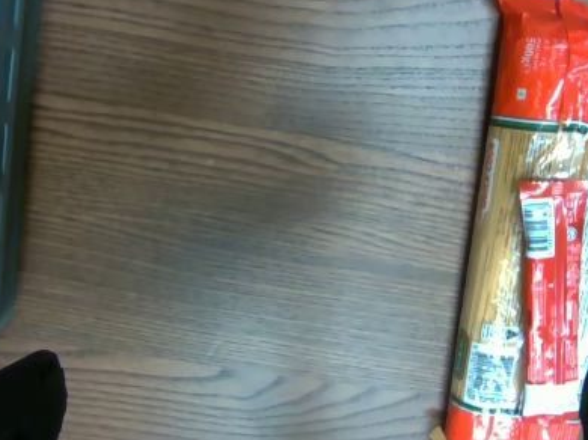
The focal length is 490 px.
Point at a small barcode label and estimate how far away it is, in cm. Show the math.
Location: (535, 207)
Edge pixels: (538, 199), (538, 258)
Apparent size = 258 - 199 = 59 px
True size ≈ 3.2 cm
Depth = focal length * true size / apparent size = 490 * 3.2 / 59 = 26.6 cm
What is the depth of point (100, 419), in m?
0.341
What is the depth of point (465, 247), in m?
0.306
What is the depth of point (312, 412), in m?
0.339
